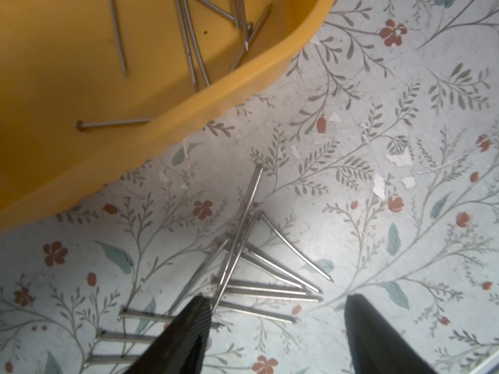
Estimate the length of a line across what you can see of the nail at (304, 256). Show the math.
Physical span ≈ 6.8 cm
Opposite edges: (261, 215), (328, 280)
Span in pixels = sqrt((328 - 261)^2 + (280 - 215)^2) = 93 px
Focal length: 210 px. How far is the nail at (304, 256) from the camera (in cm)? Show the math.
Depth = focal length * physical span / span in pixels = 210 * 6.8 / 93 = 15.4 cm
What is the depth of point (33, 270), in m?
0.143
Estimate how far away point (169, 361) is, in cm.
6.2
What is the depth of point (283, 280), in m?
0.152
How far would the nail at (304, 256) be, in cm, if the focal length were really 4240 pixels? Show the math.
Depth = focal length * physical span / span in pixels = 4240 * 6.8 / 93 = 310.0 cm
